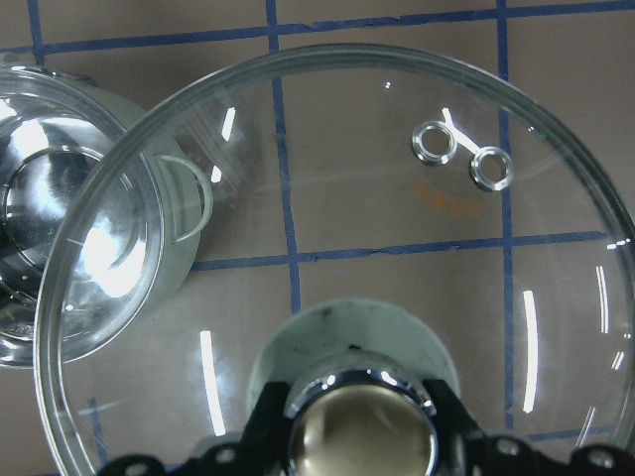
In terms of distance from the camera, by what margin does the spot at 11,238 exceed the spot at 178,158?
8.3 cm
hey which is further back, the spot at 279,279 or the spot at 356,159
the spot at 279,279
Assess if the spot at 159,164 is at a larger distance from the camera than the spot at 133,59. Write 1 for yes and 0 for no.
0
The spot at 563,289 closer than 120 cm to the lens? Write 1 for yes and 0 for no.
1
